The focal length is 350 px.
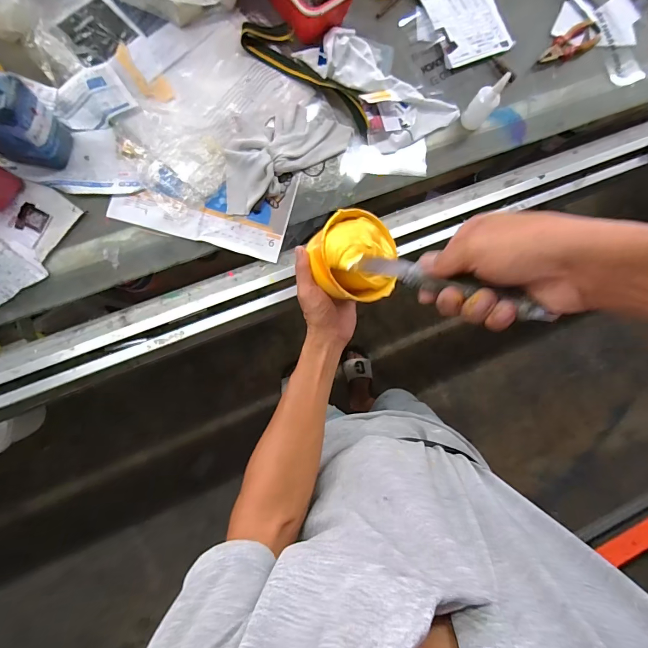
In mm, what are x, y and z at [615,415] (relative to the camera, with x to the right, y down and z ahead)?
(1239, 390, 1485)

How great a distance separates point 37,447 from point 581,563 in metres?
1.52

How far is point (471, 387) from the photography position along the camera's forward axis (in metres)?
1.50

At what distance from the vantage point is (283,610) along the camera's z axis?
0.23 meters

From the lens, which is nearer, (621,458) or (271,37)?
(271,37)

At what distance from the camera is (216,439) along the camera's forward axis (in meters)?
1.19

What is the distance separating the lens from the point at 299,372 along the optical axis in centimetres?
45.5

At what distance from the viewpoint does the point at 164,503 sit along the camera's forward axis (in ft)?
4.75

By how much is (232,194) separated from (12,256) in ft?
1.18

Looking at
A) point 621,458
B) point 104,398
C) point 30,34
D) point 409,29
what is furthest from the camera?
point 621,458

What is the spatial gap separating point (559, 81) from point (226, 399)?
1219 millimetres

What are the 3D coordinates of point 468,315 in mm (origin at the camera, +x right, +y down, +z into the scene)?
(114, -6, 276)

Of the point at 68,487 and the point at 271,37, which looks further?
the point at 68,487

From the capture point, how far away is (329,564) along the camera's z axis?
0.828 feet

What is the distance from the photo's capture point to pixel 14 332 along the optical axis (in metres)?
0.59

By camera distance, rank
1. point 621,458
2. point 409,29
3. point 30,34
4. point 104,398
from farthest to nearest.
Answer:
point 621,458, point 104,398, point 409,29, point 30,34

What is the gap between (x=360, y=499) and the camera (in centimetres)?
38.4

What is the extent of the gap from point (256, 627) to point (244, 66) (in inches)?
31.01

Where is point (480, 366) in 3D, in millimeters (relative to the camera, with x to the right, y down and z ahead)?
(668, 181, 1490)

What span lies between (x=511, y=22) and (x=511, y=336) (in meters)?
1.09

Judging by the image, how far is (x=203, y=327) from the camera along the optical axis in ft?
1.88

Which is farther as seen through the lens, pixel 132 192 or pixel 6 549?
pixel 6 549

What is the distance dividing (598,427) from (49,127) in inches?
78.19
